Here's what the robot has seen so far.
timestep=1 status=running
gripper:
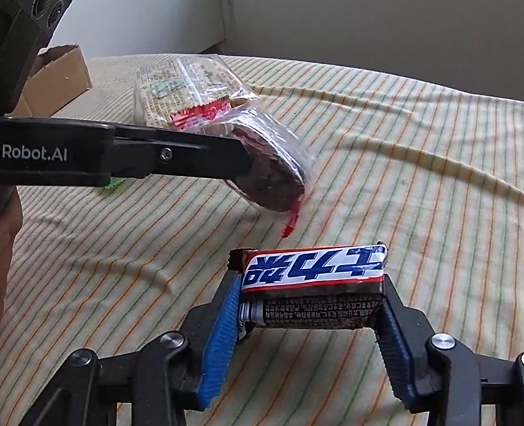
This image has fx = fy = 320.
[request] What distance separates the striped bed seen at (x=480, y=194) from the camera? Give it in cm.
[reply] 16.0 cm
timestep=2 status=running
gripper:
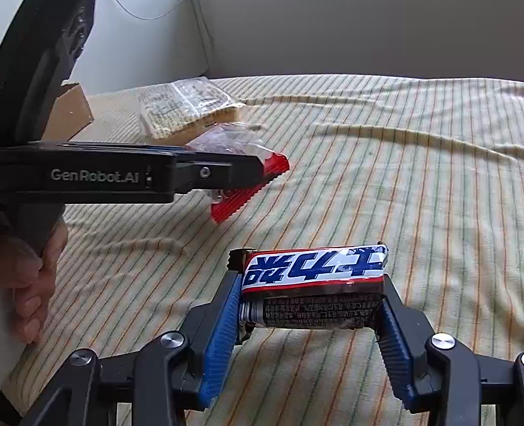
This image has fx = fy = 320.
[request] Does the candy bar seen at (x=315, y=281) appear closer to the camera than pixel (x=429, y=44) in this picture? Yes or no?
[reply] yes
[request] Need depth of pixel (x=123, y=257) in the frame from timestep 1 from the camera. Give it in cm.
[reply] 16.7 cm
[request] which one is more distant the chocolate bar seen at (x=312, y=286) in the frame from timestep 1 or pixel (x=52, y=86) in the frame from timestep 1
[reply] pixel (x=52, y=86) in the frame from timestep 1
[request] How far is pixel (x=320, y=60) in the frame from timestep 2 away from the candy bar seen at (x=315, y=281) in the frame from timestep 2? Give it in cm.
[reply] 73.8 cm
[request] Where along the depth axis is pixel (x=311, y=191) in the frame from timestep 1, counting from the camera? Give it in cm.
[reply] 18.3 cm
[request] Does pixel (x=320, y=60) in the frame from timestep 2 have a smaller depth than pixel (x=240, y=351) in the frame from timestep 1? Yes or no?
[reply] no
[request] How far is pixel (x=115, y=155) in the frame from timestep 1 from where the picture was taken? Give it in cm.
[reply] 10.0 cm
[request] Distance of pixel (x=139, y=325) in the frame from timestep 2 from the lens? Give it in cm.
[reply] 15.4 cm
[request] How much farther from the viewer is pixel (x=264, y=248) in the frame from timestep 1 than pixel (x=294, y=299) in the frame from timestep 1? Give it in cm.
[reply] 6.1 cm
